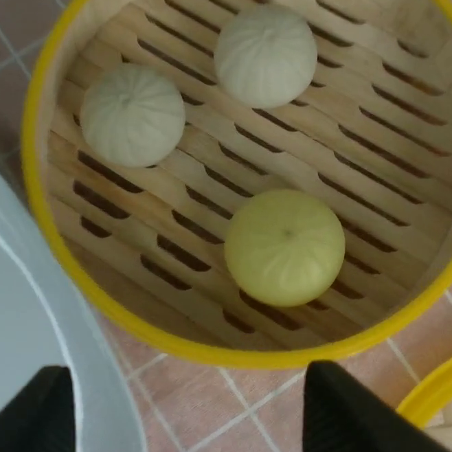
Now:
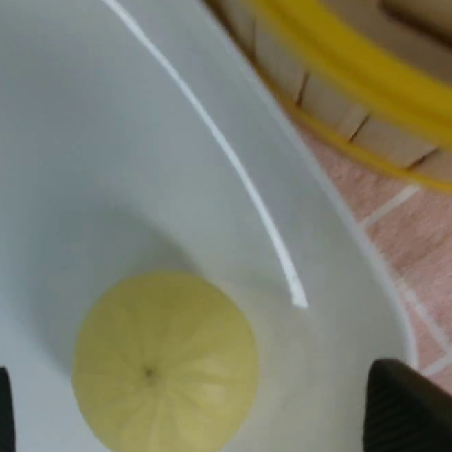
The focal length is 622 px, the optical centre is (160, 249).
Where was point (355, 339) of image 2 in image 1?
[118, 445]
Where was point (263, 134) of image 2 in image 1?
[72, 318]
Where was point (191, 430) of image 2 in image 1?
out of view
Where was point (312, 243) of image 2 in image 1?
[98, 385]
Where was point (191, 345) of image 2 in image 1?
hidden
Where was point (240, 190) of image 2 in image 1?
[61, 348]
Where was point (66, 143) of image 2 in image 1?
out of view
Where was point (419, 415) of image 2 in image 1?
on the gripper
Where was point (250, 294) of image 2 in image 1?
hidden
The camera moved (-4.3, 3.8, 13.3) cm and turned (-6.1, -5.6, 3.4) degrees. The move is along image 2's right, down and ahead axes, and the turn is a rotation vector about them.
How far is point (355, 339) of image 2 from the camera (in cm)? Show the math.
Same point in image 1: (118, 445)
Lens distortion: small
With the camera's turn undone = (118, 445) rotated by (6.1, 5.6, -3.4) degrees = (189, 374)
Shift in x = 189 - 355 = -166 px
Pixels from centre = 189 - 160 = 29 px
Depth = (focal length · move right - pixels from centre · move ahead) / shift = (622 · (-4.3) - 29 · 13.3) / (-166) = (-2674.6 - 385.7) / (-166) = -3060.3 / (-166) = 18.4 cm
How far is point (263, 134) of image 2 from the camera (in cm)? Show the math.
Same point in image 1: (72, 318)
Lens distortion: small
With the camera's turn undone = (72, 318) rotated by (6.1, 5.6, -3.4) degrees = (136, 254)
Shift in x = 136 - 263 = -127 px
Pixels from centre = 136 - 160 = -24 px
Depth = (focal length · move right - pixels from centre · move ahead) / shift = (622 · (-4.3) - (-24) · 13.3) / (-127) = (-2674.6 - (-319.2)) / (-127) = -2355.4 / (-127) = 18.5 cm
